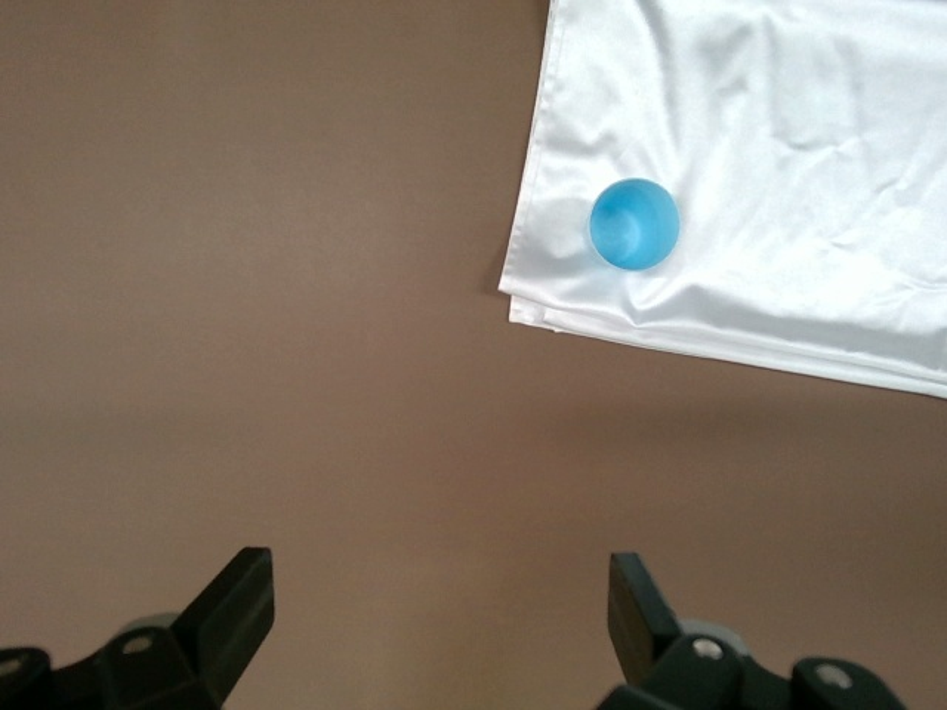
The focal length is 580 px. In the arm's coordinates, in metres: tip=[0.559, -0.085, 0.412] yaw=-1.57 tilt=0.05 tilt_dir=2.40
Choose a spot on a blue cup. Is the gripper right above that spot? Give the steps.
Blue cup: pixel (635, 225)
Spot straight below the gripper: (481, 372)
Gap right in the picture ≈ 0.134 m
Gap up in the picture ≈ 0.133 m
Picture right, in the arm's axes = (cos(yaw), sin(yaw)) = (cos(-1.57), sin(-1.57)) = (0.001, -1.000)
Picture up, in the arm's axes = (-sin(yaw), cos(yaw)) = (1.000, 0.001)
Move = gap right · picture right + gap up · picture up = 0.134 · (0.001, -1.000) + 0.133 · (1.000, 0.001) = (0.133, -0.134) m
Goal = tip + move = (0.559, -0.085) + (0.133, -0.134) = (0.692, -0.219) m
Length of the move = √(0.133² + (-0.134)²) = 0.189 m
Lined up (within 0.02 m)? 0.189 ≥ 0.02, so no
